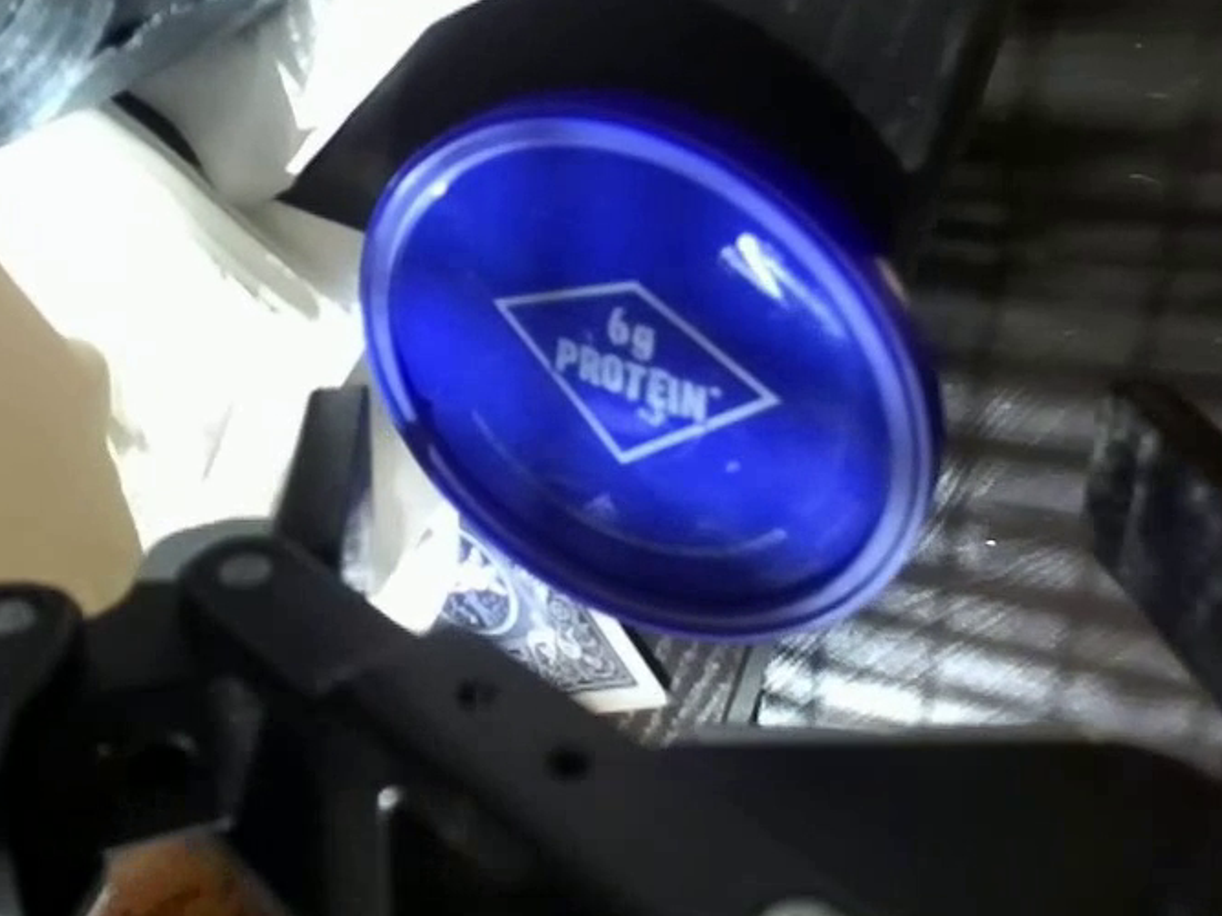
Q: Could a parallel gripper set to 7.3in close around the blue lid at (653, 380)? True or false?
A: true
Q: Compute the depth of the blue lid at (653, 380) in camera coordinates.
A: Looks like 195mm.
